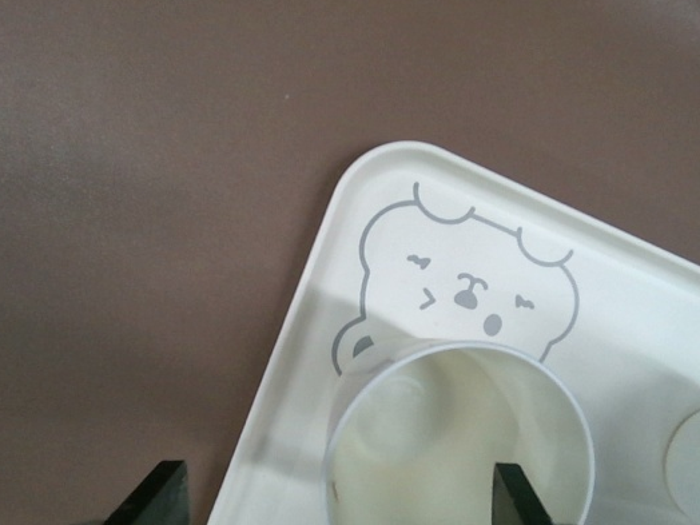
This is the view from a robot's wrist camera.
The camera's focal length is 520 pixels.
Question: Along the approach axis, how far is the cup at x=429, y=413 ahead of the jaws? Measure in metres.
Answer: 0.053 m

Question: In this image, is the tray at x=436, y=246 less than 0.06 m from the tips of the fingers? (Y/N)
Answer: N

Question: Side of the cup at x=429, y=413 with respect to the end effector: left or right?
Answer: right

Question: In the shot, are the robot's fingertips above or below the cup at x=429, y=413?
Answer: below

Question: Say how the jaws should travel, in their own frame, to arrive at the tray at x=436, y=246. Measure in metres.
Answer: 0.037 m to the right, 0.078 m up, 0.062 m forward

